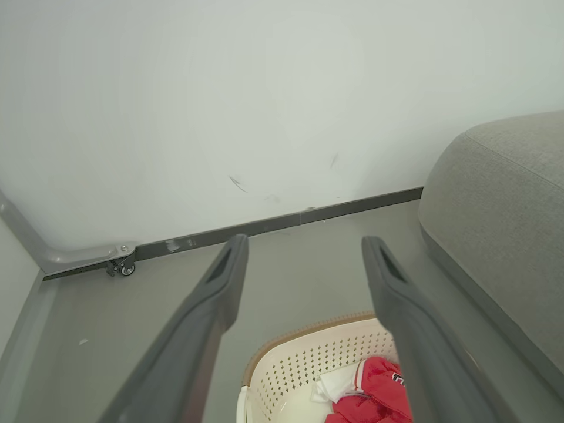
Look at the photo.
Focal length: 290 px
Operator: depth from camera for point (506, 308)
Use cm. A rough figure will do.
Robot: Relative to the camera, point (506, 308) sits at a depth of 45cm.
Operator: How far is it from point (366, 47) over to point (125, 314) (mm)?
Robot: The direct distance between point (366, 47) and point (125, 314) works out to 823mm.
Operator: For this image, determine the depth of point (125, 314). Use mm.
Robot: Point (125, 314) is at a depth of 676mm.
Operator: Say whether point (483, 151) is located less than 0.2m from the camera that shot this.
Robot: Nope
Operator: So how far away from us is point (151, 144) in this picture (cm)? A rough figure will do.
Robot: Looking through the camera, point (151, 144) is about 67cm away.
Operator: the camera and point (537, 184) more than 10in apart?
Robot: Yep
